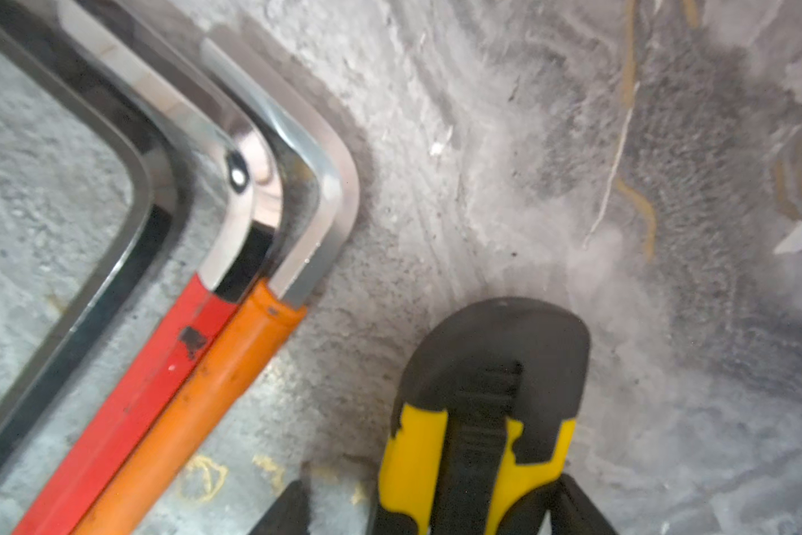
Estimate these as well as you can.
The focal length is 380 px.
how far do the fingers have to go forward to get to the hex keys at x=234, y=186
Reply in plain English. Roughly 11 mm.
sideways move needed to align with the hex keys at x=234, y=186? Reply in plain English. Something like 35 mm to the left.
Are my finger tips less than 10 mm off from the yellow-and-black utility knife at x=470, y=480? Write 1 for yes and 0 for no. 0
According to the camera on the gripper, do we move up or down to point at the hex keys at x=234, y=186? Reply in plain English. The answer is up.
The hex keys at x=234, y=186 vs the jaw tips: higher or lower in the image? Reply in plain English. In the image, the hex keys at x=234, y=186 appears higher than the jaw tips.
